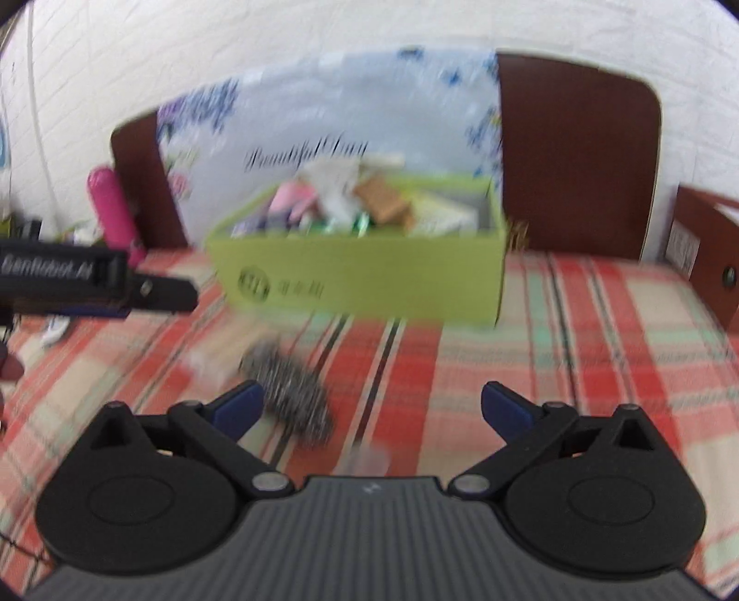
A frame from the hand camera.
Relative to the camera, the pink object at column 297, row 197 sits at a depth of 41.0 cm.
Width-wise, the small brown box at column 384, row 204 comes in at 3.3 cm.
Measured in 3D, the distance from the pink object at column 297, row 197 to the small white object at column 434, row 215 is 18.9 cm.
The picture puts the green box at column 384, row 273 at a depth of 28.1 cm.
